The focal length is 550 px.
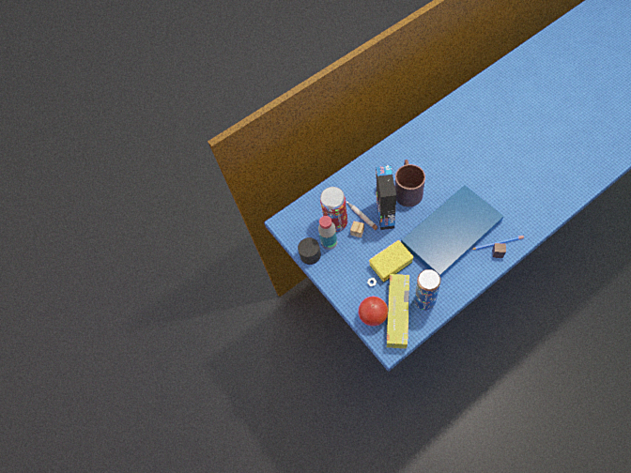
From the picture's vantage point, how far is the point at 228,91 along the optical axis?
285.7cm

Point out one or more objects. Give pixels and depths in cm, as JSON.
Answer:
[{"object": "bottle", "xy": [327, 233], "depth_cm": 135.4}, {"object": "box", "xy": [398, 312], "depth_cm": 129.1}, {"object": "can", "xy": [427, 289], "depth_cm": 121.0}]

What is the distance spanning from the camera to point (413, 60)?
166.6 cm

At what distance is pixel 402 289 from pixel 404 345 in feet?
0.45

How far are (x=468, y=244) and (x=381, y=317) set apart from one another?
0.985 ft

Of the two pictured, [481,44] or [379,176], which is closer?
[379,176]

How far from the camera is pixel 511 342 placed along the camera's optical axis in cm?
209.9

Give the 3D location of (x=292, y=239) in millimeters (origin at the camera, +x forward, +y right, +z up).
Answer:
(1455, -59, -9)

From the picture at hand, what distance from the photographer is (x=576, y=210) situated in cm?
140.5

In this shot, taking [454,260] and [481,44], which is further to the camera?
[481,44]

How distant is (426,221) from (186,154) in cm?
161.7

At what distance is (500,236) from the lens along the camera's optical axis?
1.40 meters

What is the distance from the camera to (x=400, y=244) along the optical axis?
1.38 meters

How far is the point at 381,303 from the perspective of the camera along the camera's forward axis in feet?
4.21

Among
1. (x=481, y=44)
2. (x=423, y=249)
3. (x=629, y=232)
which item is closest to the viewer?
(x=423, y=249)

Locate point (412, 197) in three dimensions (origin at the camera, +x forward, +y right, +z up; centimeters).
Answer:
(142.1, 25.6, 10.2)

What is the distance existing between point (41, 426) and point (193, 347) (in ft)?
2.04

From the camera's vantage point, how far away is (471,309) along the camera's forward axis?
7.145ft
